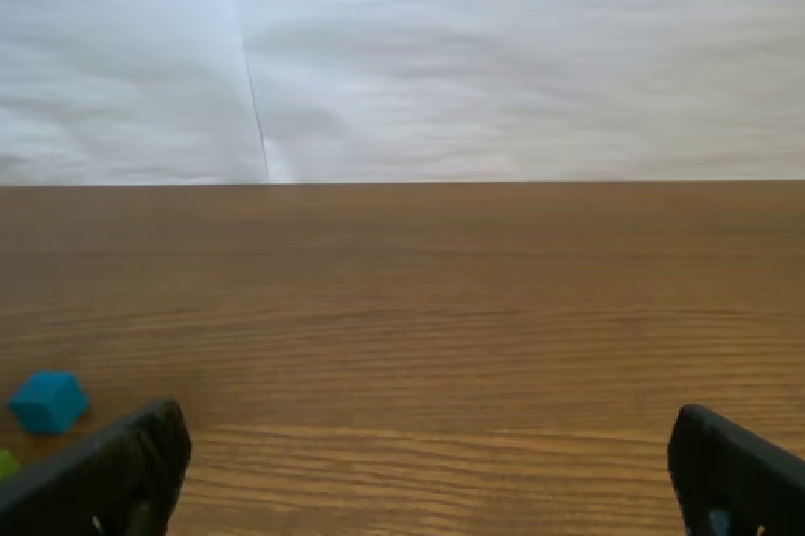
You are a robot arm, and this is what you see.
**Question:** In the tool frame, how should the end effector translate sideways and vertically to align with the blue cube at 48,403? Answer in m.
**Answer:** left: 0.233 m, down: 0.143 m

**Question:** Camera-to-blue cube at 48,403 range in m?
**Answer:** 0.309 m

